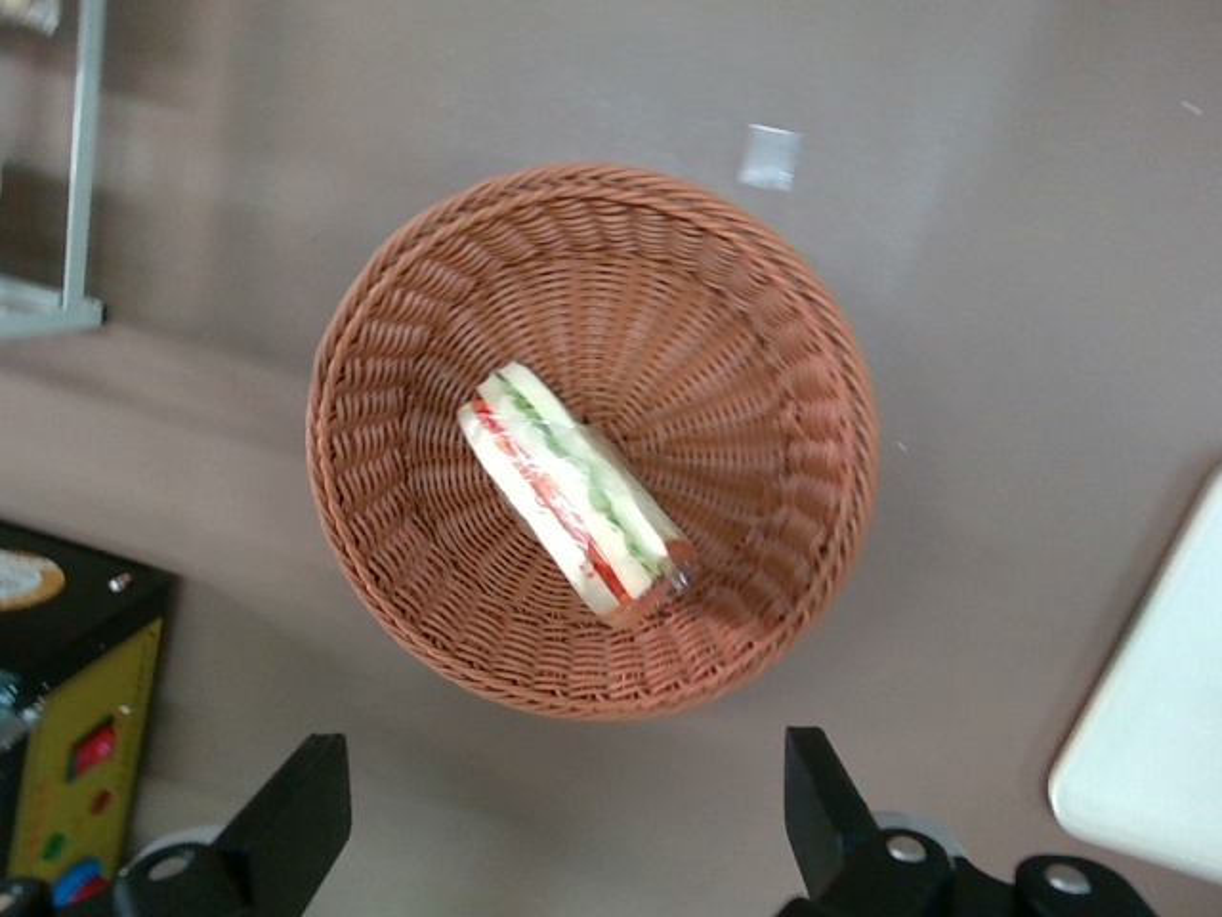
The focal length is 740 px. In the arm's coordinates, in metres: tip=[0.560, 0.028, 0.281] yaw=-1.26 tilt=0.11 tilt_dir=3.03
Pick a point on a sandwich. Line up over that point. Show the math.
Sandwich: pixel (569, 497)
Spot straight below the gripper: (607, 472)
Offset right in the image ≈ -0.017 m
Offset up in the image ≈ -0.011 m
Image right, in the arm's axes = (cos(yaw), sin(yaw)) = (cos(-1.26), sin(-1.26)) = (0.306, -0.952)
Image up, in the arm's axes = (-sin(yaw), cos(yaw)) = (0.952, 0.306)
Move = offset right × image right + offset up × image up = -0.017 × (0.306, -0.952) + (-0.011) × (0.952, 0.306) = (-0.016, 0.013) m
New position = tip + move = (0.560, 0.028) + (-0.016, 0.013) = (0.544, 0.041) m
Distance to move = √((-0.016)² + 0.013²) = 0.021 m
Lined up to begin with (within 0.02 m)? 0.021 ≥ 0.02, so no
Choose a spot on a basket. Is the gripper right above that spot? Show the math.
Basket: pixel (764, 365)
Spot straight below the gripper: (607, 472)
Offset right in the image ≈ 0.083 m
Offset up in the image ≈ 0.039 m
Image right, in the arm's axes = (cos(yaw), sin(yaw)) = (cos(-1.26), sin(-1.26)) = (0.306, -0.952)
Image up, in the arm's axes = (-sin(yaw), cos(yaw)) = (0.952, 0.306)
Move = offset right × image right + offset up × image up = 0.083 × (0.306, -0.952) + 0.039 × (0.952, 0.306) = (0.063, -0.067) m
New position = tip + move = (0.560, 0.028) + (0.063, -0.067) = (0.623, -0.039) m
Distance to move = √(0.063² + (-0.067)²) = 0.092 m
Lined up (within 0.02 m)? 0.092 ≥ 0.02, so no
